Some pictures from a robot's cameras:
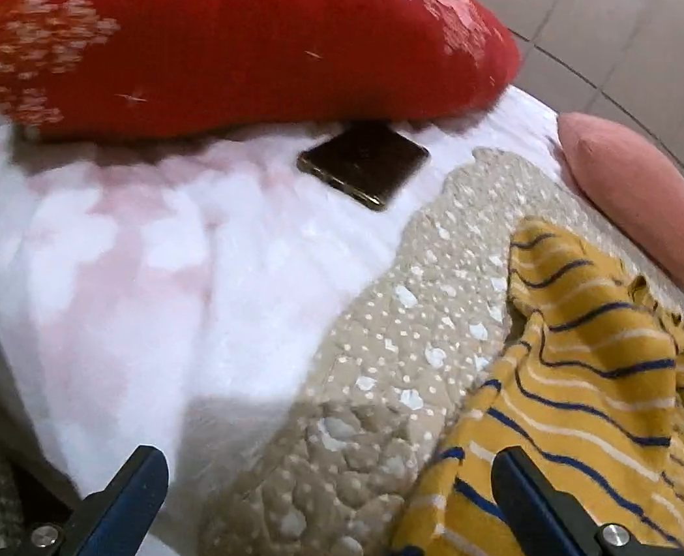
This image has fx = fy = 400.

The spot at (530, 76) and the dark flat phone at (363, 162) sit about 2.041 meters from each other.
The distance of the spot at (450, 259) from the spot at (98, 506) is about 0.249 meters.
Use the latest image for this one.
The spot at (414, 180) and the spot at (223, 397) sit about 0.267 meters from each other.
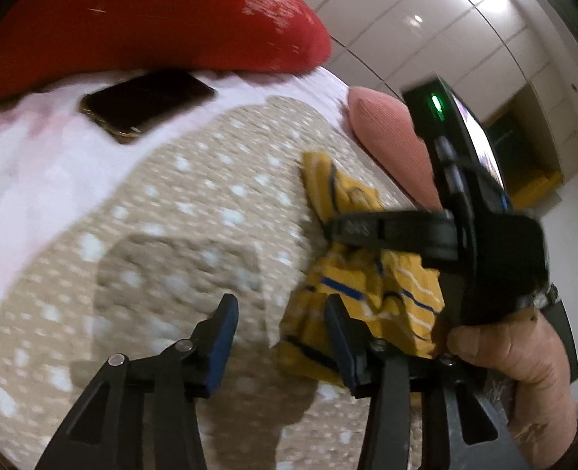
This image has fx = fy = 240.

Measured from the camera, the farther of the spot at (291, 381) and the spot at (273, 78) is the spot at (273, 78).
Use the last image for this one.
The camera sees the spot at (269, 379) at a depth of 0.116 meters.
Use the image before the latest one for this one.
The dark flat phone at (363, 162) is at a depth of 0.322 meters.
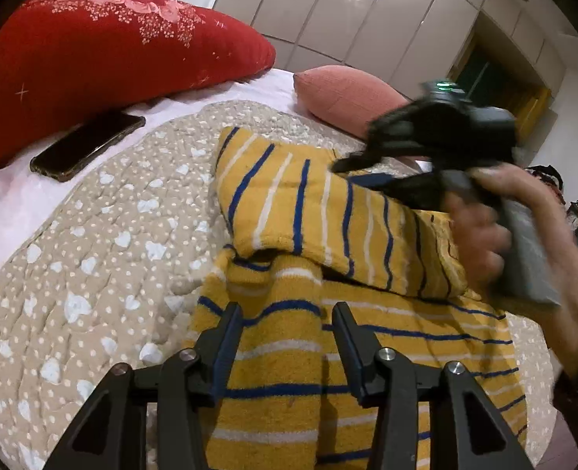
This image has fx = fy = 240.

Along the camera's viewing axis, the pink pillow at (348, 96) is 0.431 meters out.
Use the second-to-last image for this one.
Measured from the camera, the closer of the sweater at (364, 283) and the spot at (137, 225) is the spot at (137, 225).
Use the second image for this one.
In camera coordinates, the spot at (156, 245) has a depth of 0.115 meters.
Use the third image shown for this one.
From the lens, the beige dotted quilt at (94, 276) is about 0.101 meters away.
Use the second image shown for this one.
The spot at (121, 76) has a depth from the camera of 0.159 meters.
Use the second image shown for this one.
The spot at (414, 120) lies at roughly 0.105 meters from the camera.
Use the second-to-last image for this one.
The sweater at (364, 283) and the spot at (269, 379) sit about 0.102 meters from each other.
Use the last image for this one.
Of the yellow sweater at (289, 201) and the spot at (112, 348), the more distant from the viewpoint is the yellow sweater at (289, 201).
